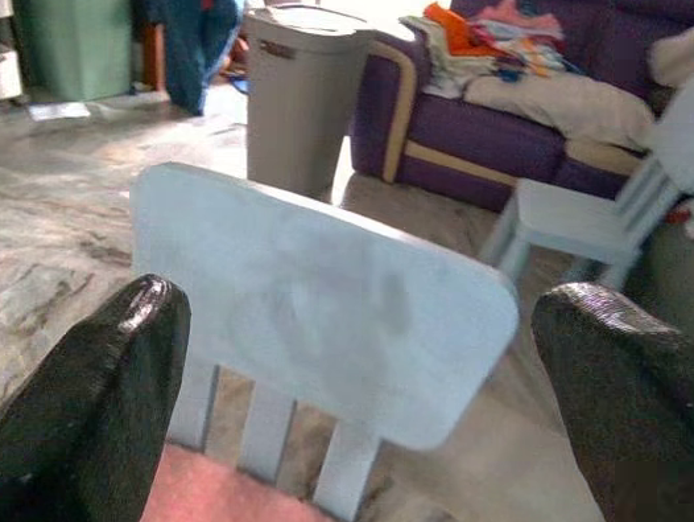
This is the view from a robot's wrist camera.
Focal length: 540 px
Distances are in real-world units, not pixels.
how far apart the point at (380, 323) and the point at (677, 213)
101.2 centimeters

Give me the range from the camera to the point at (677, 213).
119.9 centimeters

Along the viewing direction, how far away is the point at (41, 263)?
128.6 centimeters

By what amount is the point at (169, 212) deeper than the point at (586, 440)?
40.8 centimeters

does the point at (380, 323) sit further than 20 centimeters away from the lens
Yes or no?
Yes

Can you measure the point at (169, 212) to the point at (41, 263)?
97.9 centimeters

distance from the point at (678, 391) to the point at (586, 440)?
2.5 centimeters

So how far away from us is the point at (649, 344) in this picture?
7.7 centimeters

